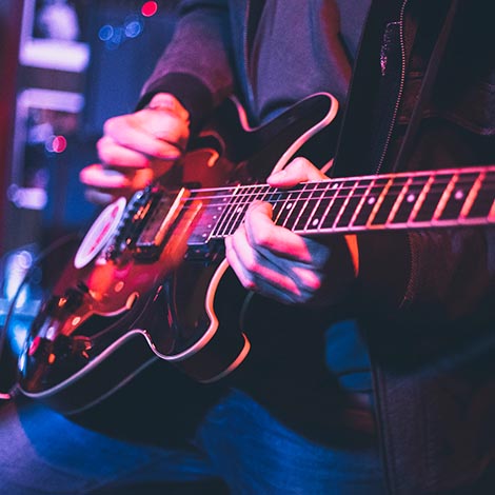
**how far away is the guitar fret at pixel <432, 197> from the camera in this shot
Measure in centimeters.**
88

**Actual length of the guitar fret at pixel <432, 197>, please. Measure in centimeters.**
4

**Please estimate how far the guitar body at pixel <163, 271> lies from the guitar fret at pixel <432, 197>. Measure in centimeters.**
38

